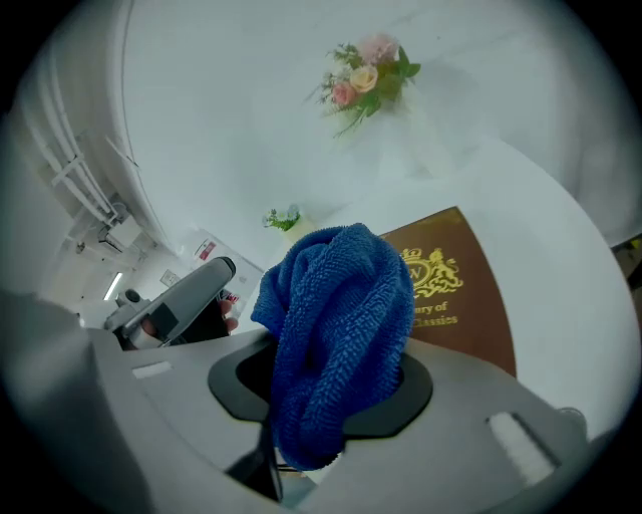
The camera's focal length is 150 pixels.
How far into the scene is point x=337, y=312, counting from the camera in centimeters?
6.5 cm
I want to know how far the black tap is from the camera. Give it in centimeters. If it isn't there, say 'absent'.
absent
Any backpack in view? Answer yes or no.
No
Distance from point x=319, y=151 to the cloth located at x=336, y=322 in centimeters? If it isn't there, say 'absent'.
43.7 cm
